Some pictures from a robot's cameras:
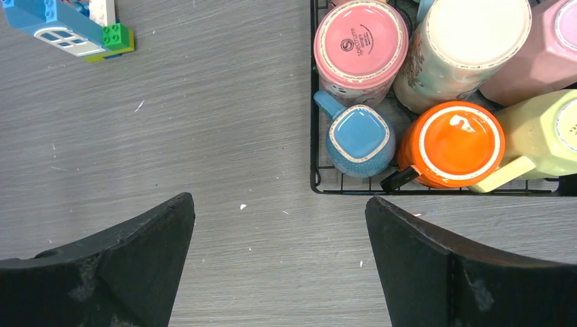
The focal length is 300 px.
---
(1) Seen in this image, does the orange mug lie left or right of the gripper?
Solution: Right
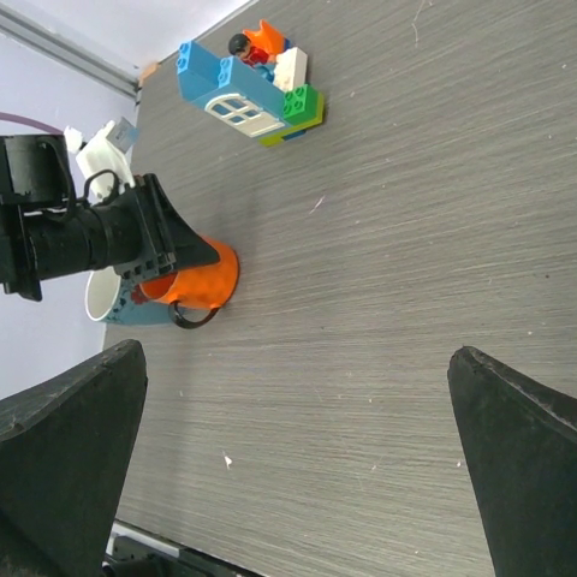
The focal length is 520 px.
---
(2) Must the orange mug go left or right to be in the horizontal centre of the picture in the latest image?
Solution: Right
